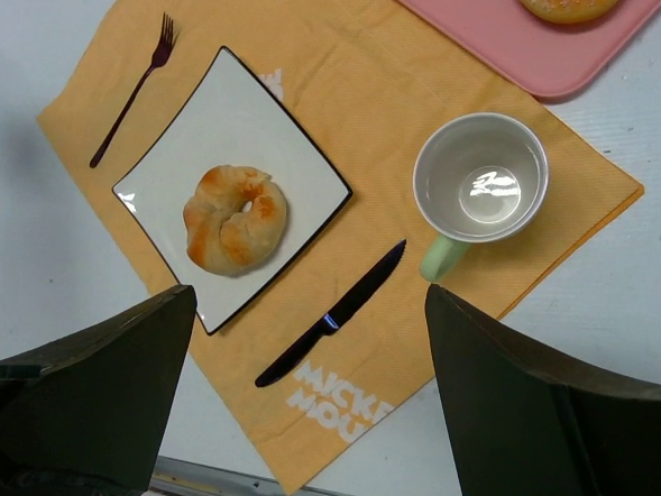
What is the distance between the camera and point x=310, y=216? 41.8 centimetres
What is the distance between the camera and point x=162, y=92? 50.9 centimetres
What is the distance between the camera and point x=404, y=175? 39.0 centimetres
What is the distance between the camera and point x=112, y=222? 54.2 centimetres
What is the distance between the camera and point x=650, y=1? 31.7 centimetres
What is the distance between the camera and point x=646, y=247? 32.1 centimetres
